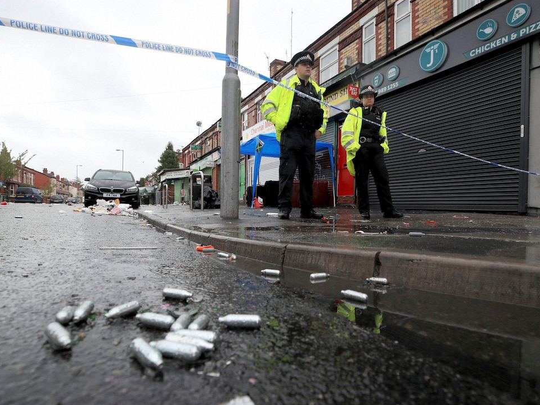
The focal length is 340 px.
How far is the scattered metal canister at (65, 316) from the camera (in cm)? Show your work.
Edge pixels: (55, 315), (73, 315)
Physical span ≈ 8.2 cm
Span in the image = 73 − 55 = 18 px
Depth = focal length × physical span ÷ span in the image = 340 × 8.2 ÷ 18 = 154.9 cm
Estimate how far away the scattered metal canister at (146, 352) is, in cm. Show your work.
Edge pixels: (131, 342), (162, 367)
Physical span ≈ 14.0 cm
Span in the image = √((162 − 131)² + (367 − 342)²) = 40 px
Depth = focal length × physical span ÷ span in the image = 340 × 14.0 ÷ 40 = 119.0 cm
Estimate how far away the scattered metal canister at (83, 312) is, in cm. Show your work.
Edge pixels: (90, 300), (74, 323)
Physical span ≈ 13.3 cm
Span in the image = √((90 − 74)² + (323 − 300)²) = 28 px
Depth = focal length × physical span ÷ span in the image = 340 × 13.3 ÷ 28 = 161.5 cm
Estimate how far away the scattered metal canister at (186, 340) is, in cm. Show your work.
Edge pixels: (166, 334), (214, 348)
Physical span ≈ 19.3 cm
Span in the image = √((214 − 166)² + (348 − 334)²) = 50 px
Depth = focal length × physical span ÷ span in the image = 340 × 19.3 ÷ 50 = 131.2 cm
